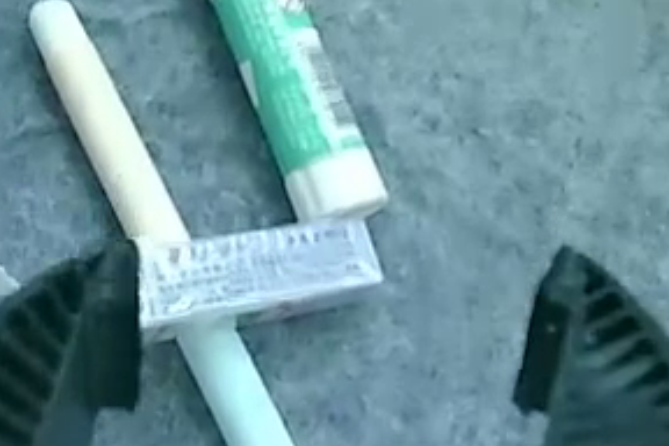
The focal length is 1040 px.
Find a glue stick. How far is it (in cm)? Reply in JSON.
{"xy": [282, 61], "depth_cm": 23.4}
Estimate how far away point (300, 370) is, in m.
0.226
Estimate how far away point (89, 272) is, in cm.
12.0
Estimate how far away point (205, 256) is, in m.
0.209
